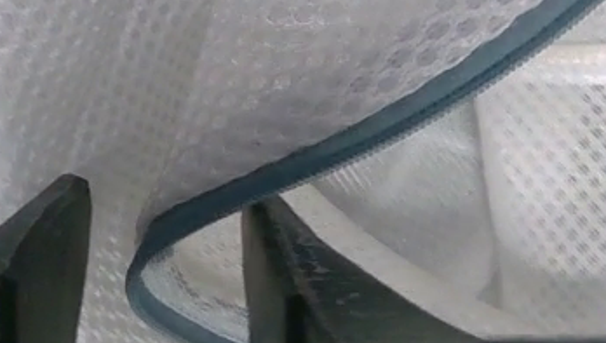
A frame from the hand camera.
Prompt: How far into the scene is the surface at (x=84, y=317), counting from the camera?
a: 2.0cm
b: 7.5cm
c: 3.9cm
d: 14.7cm
Response: d

Prompt: Which of the surface at (x=155, y=115) and the surface at (x=568, y=316) is at the greater distance from the camera?
a: the surface at (x=568, y=316)
b: the surface at (x=155, y=115)
Response: a

Prompt: How far into the scene is the surface at (x=453, y=91), counting from the camera?
a: 3.7cm
b: 6.5cm
c: 11.5cm
d: 20.3cm
Response: c

Prompt: Which is more close to camera, the surface at (x=507, y=108) or the surface at (x=293, y=94)?
a: the surface at (x=293, y=94)
b: the surface at (x=507, y=108)
Response: a

Prompt: I need the actual distance from the surface at (x=293, y=94) to the surface at (x=84, y=317), not the on-screen one.
a: 30.6cm
b: 3.0cm
c: 14.1cm
d: 6.5cm
Response: d

Prompt: how far is the surface at (x=155, y=115) from the surface at (x=568, y=316) in real life
a: 12.3cm
b: 21.2cm
c: 7.2cm
Response: a

Prompt: How far does the surface at (x=364, y=282) sit from the surface at (x=507, y=108)?
a: 10.3cm
b: 15.8cm
c: 24.2cm
Response: a

